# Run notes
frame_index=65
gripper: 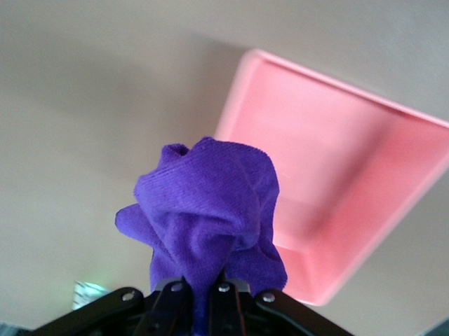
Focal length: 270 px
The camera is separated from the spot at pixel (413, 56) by 32.9 cm.
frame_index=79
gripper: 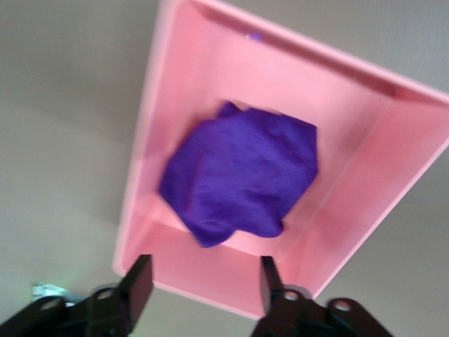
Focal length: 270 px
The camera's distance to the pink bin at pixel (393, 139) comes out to 27.8 cm.
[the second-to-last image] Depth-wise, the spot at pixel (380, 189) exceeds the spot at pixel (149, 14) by 5.4 cm.
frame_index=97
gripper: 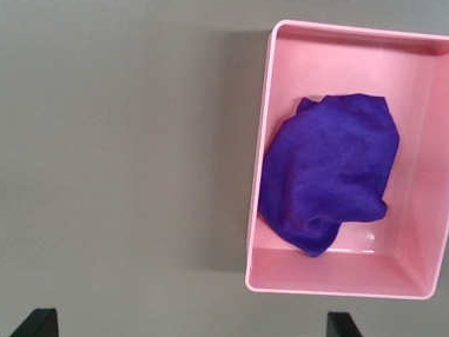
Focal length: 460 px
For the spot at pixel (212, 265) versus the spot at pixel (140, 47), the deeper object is the spot at pixel (212, 265).
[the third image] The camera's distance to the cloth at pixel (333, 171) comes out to 60.2 cm.
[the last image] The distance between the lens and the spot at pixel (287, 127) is 59.2 cm.
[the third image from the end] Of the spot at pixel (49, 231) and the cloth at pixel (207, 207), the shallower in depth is the cloth at pixel (207, 207).
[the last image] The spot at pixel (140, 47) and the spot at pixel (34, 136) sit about 18.4 cm from each other.
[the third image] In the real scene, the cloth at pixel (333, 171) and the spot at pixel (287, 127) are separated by 8.3 cm, point to point.
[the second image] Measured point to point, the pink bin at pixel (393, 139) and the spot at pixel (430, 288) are 30.8 cm apart.
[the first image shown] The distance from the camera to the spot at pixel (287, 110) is 37.2 cm.
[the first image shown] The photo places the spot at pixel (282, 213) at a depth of 46.3 cm.
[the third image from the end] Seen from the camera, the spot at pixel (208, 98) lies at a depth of 37.0 cm.
